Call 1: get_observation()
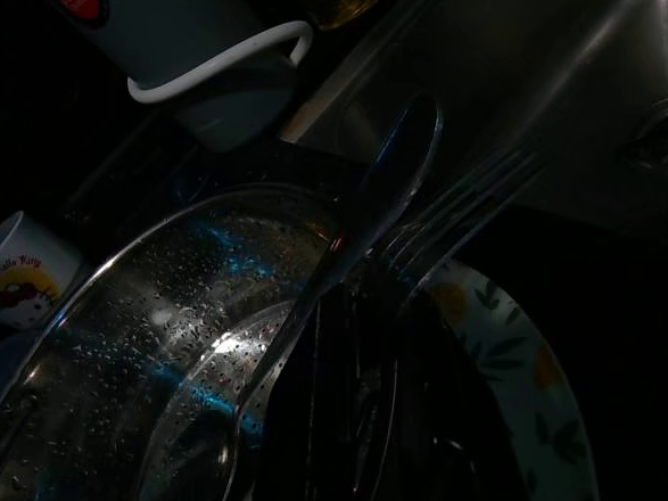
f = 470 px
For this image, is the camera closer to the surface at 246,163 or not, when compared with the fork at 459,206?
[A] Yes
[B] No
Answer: B
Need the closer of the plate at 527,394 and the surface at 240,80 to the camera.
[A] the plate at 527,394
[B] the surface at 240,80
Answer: A
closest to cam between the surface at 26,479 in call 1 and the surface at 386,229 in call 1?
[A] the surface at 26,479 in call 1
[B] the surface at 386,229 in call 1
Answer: B
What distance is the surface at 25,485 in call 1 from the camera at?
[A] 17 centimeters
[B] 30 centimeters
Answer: A
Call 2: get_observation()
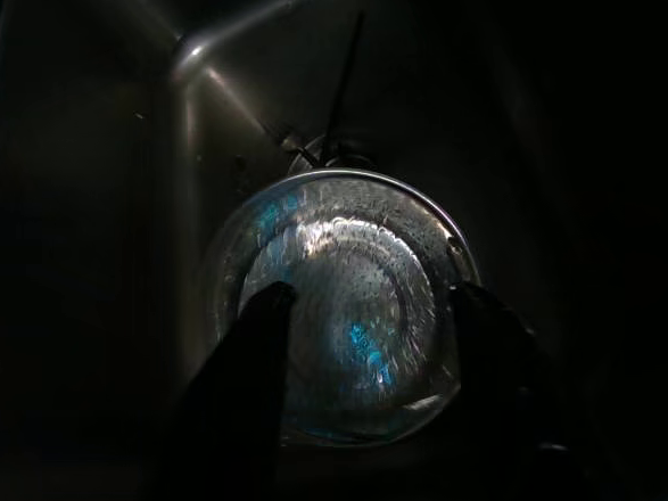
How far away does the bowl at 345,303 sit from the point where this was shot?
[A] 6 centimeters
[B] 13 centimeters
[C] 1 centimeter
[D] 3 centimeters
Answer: B
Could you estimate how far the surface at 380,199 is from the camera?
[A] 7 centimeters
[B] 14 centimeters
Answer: B
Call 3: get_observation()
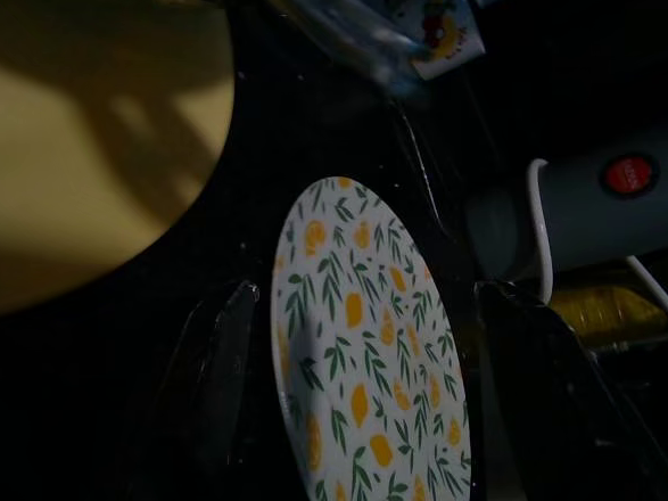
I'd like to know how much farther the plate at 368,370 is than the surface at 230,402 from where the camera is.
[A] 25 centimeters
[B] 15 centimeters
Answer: B
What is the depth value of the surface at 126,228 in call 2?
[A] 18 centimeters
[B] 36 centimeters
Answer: B
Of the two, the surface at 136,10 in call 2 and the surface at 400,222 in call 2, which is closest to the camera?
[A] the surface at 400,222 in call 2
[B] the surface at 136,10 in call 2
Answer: A
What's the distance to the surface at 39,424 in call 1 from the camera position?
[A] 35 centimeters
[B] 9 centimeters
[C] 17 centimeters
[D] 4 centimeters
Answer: C
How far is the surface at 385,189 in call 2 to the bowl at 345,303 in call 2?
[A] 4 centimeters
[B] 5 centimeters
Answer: A
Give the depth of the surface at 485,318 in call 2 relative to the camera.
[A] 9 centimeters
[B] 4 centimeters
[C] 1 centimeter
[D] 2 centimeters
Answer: A
